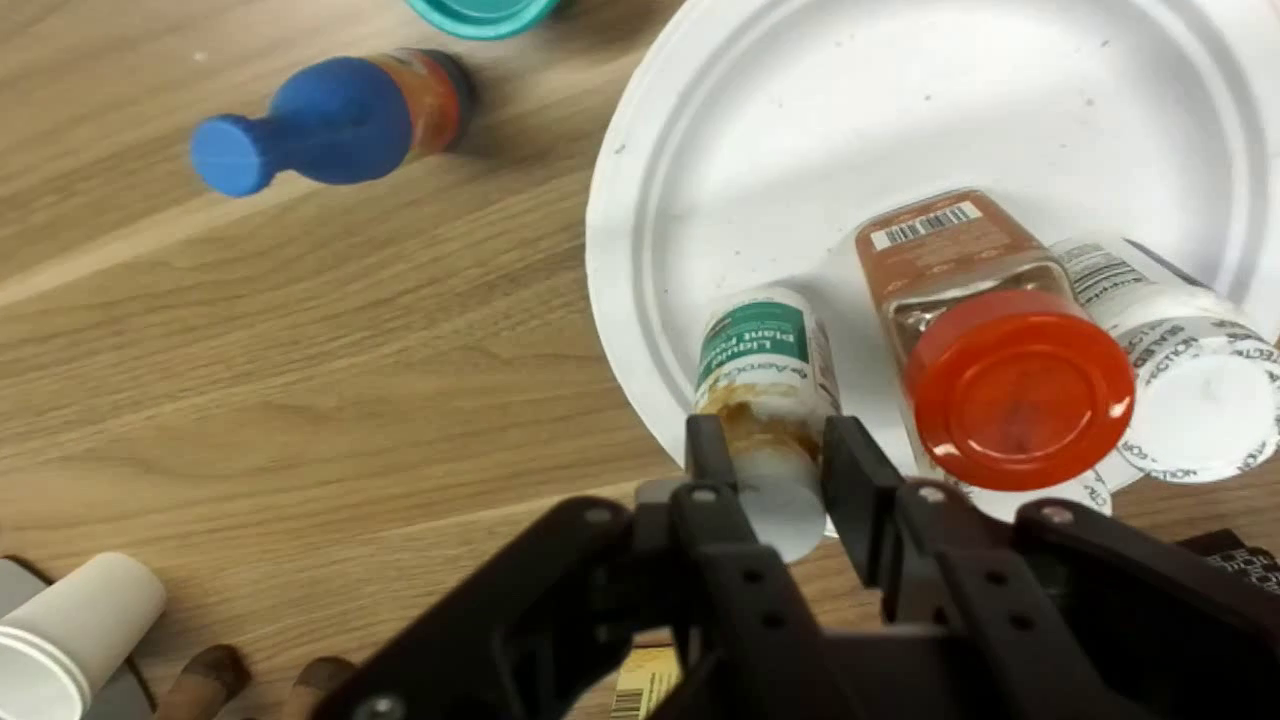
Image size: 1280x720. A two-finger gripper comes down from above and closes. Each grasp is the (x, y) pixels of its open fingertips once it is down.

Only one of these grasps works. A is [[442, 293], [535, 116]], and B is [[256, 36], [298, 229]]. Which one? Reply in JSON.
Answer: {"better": "B", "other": "misses"}

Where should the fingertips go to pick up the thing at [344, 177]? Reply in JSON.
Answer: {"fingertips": [[203, 37], [405, 201]]}

